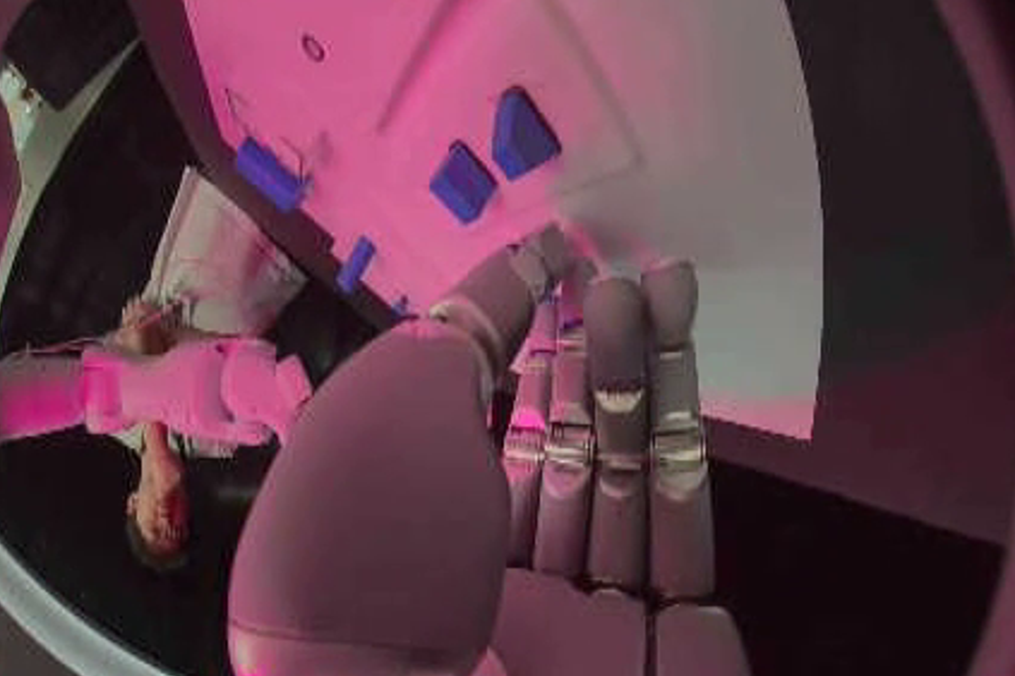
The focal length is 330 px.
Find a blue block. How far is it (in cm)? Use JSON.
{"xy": [521, 137], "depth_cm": 8.5}
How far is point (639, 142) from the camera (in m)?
0.080
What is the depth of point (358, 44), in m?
0.096
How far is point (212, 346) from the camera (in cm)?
35.4
